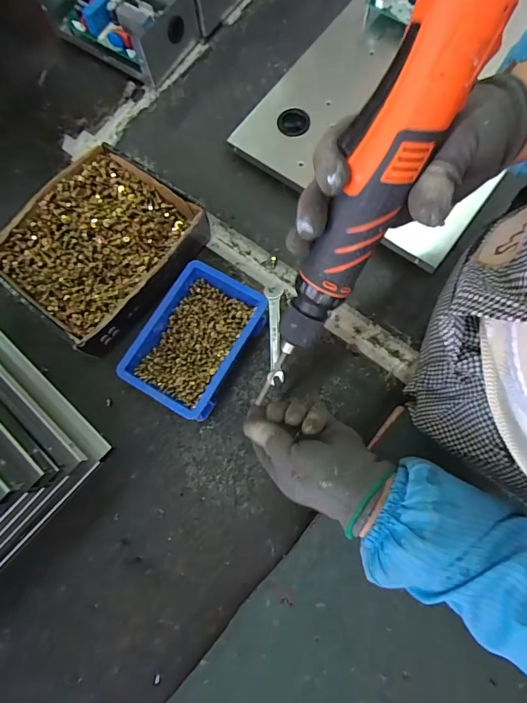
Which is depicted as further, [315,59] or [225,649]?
[315,59]

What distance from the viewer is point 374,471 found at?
1.110 ft

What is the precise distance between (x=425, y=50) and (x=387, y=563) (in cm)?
32.2

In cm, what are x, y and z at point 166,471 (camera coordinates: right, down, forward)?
(-10.5, 12.9, 43.5)

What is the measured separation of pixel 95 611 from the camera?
40.8 centimetres

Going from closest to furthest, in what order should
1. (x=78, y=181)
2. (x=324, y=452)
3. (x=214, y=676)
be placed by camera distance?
(x=324, y=452), (x=214, y=676), (x=78, y=181)

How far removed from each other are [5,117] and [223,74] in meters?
0.322

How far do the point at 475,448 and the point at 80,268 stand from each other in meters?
0.457

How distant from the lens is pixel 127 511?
0.428 m

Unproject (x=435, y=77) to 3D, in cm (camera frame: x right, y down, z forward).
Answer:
(8.8, -14.1, 20.6)

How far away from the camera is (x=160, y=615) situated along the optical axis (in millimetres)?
403

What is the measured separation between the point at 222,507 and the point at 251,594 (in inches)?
3.41

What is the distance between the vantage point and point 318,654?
38.2 centimetres

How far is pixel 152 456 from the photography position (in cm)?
44.0

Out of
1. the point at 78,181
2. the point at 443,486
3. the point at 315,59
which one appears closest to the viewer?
the point at 443,486

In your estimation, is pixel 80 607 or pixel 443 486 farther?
pixel 80 607

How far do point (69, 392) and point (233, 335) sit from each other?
20.2cm

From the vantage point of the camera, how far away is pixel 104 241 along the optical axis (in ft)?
1.569

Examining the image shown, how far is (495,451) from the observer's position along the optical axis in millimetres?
329

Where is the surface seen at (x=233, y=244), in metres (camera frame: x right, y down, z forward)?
(-0.037, -0.132, 0.500)

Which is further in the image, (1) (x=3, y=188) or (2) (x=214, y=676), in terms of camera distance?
(1) (x=3, y=188)

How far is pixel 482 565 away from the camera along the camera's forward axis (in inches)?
11.07

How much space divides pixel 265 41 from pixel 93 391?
21.68 inches
